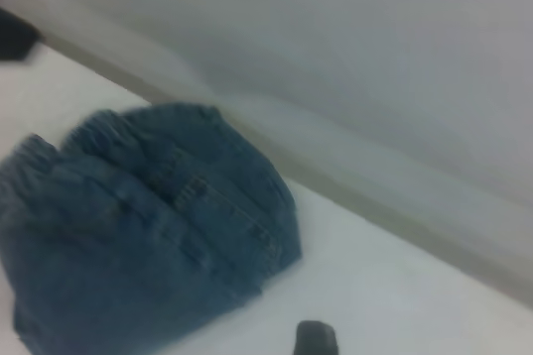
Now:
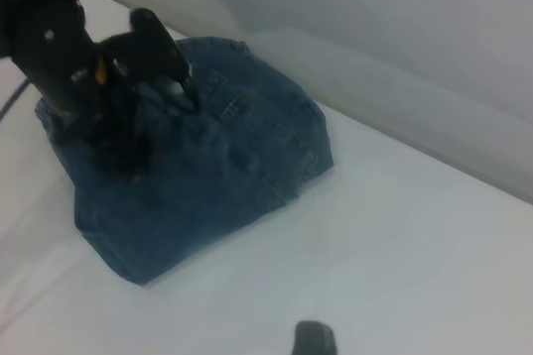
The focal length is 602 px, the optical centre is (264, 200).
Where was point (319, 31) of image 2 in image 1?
[289, 104]
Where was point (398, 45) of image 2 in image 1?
[373, 124]
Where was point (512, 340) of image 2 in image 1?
out of view
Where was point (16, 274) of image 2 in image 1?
out of view
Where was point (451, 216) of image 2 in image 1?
[435, 319]
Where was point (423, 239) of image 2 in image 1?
[402, 347]
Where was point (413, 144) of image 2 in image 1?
[396, 228]
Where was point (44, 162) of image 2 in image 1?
out of view
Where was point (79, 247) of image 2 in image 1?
[16, 350]
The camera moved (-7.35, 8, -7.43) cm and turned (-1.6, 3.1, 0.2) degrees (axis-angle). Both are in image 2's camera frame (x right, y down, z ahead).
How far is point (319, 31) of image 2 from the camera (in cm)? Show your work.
In image 1: (289, 104)
Lens distortion: small
Without the rotation = (289, 104) rotated by (1.6, -3.1, -0.2) degrees = (256, 87)
Disparity in x = 256 - 319 = -63 px
Pixels from centre = 256 - 264 = -8 px
Depth = (focal length * move right - pixels from centre * move ahead) / disparity = (602 * (-7.35) - (-8) * (-7.43)) / (-63) = (-4424.7 - 59.44) / (-63) = -4484.14 / (-63) = 71.2 cm
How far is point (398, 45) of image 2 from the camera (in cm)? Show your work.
In image 1: (373, 124)
Lens distortion: small
Without the rotation = (373, 124) rotated by (1.6, -3.1, -0.2) degrees = (340, 107)
Disparity in y = 107 - 45 = 62 px
Pixels from centre = 107 - 200 = -93 px
Depth = (focal length * move down - pixels from centre * move ahead) / disparity = (602 * 8 - (-93) * (-7.43)) / 62 = (4816 - 690.99) / 62 = 4125.01 / 62 = 66.5 cm
